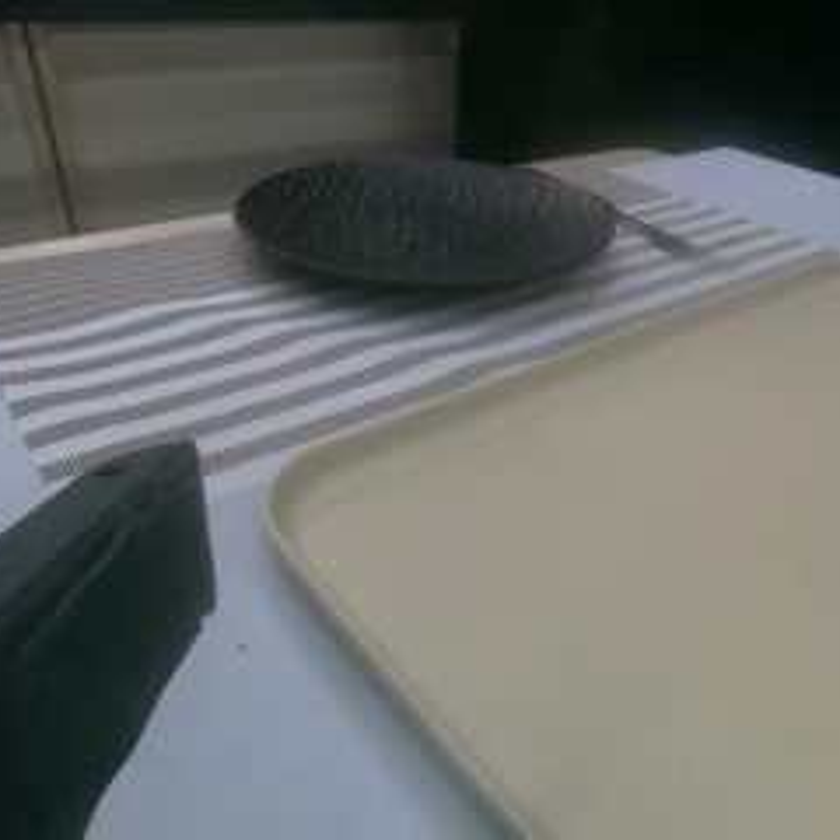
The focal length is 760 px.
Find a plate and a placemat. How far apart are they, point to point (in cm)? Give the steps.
Plate: at (425, 222), depth ≈ 44.3 cm
Placemat: at (159, 341), depth ≈ 32.2 cm
Difference in the image plane ≈ 13.2 cm
Depth difference = 44.3 − 32.2 = 12.1 cm
Straight-line distance = √(difference in the image plane² + depth difference²) = √(13.2² + 12.1²) = 17.9 cm
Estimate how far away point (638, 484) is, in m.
0.253
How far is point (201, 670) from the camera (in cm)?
18.3
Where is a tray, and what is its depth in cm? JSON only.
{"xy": [607, 551], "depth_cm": 22.5}
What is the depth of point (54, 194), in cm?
133.6
